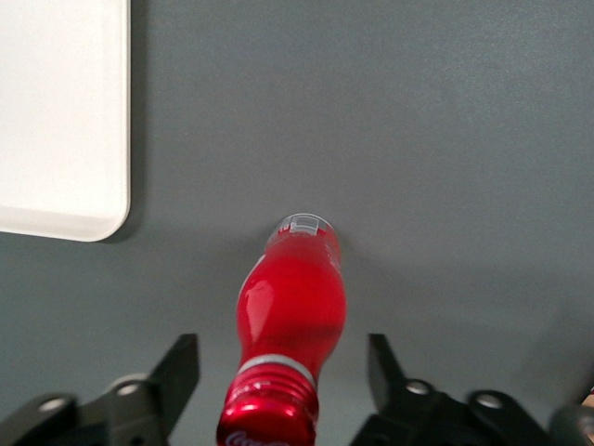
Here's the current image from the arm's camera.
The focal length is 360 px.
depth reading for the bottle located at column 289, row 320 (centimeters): 14.4
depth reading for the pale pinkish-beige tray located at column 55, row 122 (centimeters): 26.1
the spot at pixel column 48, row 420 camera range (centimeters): 9.2
